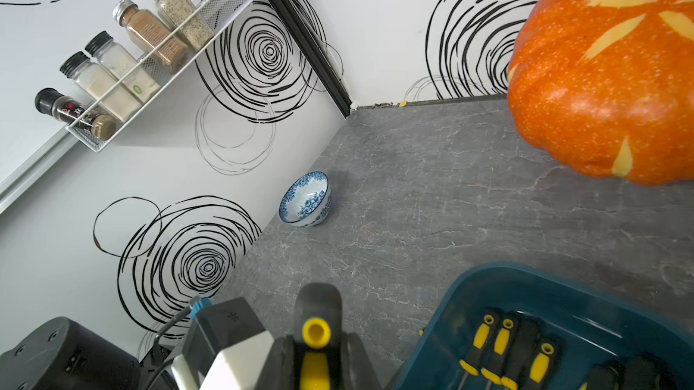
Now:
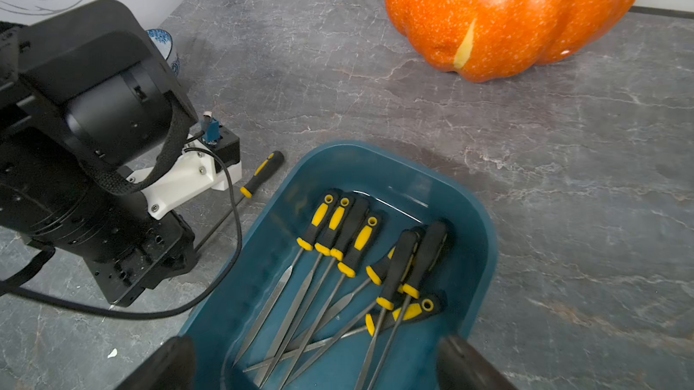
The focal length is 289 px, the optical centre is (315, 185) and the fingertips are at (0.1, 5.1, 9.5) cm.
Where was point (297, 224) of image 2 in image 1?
[457, 344]
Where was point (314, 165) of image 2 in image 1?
[467, 285]
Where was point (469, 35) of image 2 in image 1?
[624, 150]
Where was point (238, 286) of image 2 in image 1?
out of view
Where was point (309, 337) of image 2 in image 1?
out of view
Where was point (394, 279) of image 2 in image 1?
out of view
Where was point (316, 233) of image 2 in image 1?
[480, 357]
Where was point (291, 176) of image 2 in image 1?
[447, 299]
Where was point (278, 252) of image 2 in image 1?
[442, 374]
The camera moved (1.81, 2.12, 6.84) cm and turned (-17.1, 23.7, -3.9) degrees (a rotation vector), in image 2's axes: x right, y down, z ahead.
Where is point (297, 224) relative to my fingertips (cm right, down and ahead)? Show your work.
Same point in image 1: (457, 344)
Lens distortion: small, but non-square pixels can throw off triangulation
Estimated depth: about 28.2 cm
Right of the camera: about -1.7 cm
Down from the camera: about 3.6 cm
From the fingertips = (right, down, depth) - fingertips = (-1.7, 3.6, 28.2) - (0.1, 5.1, 9.5) = (-1.8, -1.5, 18.7) cm
Between the fingers? no
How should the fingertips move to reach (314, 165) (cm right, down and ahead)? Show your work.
Same point in image 1: (467, 285)
Lens distortion: small, but non-square pixels can throw off triangulation
Estimated depth: about 26.3 cm
Right of the camera = (x - centre x) * depth / focal length = (314 - 315) * 26.3 / 289 = -0.1 cm
Down from the camera = (y - centre y) * depth / focal length = (165 - 185) * 26.3 / 289 = -1.8 cm
From the fingertips = (right, down, depth) - fingertips = (-0.1, -1.8, 26.3) - (0.1, 5.1, 9.5) = (-0.2, -6.9, 16.8) cm
Between the fingers? no
